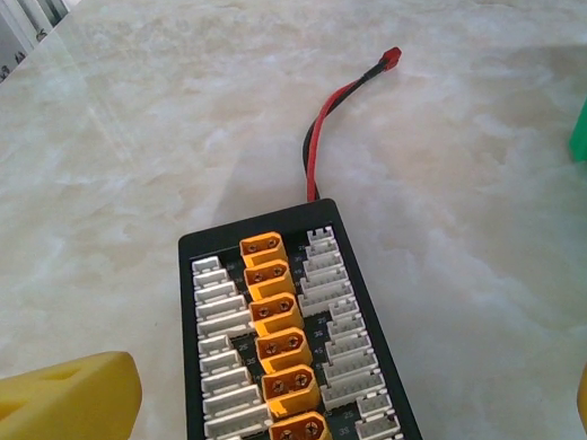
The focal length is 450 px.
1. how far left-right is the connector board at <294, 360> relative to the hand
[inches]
left by 0.8 in
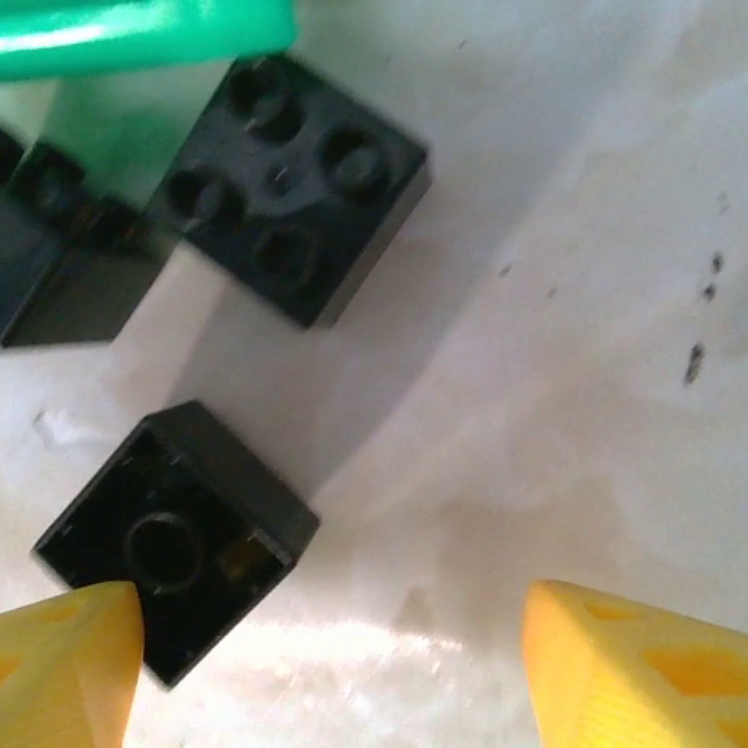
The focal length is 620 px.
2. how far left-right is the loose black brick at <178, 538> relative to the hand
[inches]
left by 1.0 in
